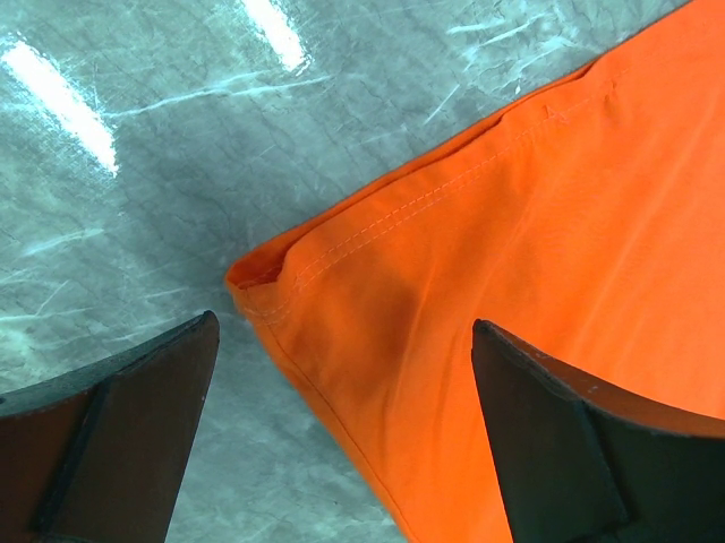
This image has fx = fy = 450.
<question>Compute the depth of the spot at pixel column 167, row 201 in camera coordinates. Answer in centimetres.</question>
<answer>16.0 centimetres from the camera.</answer>
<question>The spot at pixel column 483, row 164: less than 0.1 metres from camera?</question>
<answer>No</answer>
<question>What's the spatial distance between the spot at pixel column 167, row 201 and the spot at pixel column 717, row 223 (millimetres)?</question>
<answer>Estimated: 284 millimetres.</answer>
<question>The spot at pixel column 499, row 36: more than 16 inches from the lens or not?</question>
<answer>No</answer>
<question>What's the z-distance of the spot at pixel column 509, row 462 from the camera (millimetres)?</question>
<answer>Somewhere near 111 millimetres.</answer>
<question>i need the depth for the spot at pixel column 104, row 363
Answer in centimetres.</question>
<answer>About 10.0 centimetres from the camera.</answer>
